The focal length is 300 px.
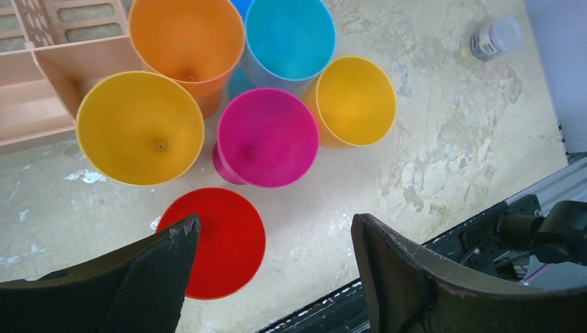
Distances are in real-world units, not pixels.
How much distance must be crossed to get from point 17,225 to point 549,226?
674 millimetres

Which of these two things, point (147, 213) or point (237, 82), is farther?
point (237, 82)

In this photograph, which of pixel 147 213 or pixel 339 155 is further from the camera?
pixel 339 155

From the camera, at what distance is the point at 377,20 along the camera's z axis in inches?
18.81

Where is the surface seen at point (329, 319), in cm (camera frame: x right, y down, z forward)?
(4.5, 21.4, 42.3)

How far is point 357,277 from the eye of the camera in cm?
44.5

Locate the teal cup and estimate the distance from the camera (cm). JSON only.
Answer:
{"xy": [289, 38], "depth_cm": 31.2}

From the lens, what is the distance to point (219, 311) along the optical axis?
0.380 metres

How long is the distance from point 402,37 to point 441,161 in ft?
0.720

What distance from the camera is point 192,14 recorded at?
0.257 m

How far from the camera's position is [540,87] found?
1.973 feet

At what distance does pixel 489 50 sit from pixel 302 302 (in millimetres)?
524

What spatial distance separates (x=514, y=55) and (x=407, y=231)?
42.0 cm

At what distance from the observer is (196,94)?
247 mm

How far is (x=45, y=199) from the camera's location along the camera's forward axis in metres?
0.325

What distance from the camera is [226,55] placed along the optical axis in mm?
273

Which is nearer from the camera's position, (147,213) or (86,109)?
(86,109)

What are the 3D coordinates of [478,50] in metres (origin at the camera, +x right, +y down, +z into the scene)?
(0.325, -0.214, 0.530)
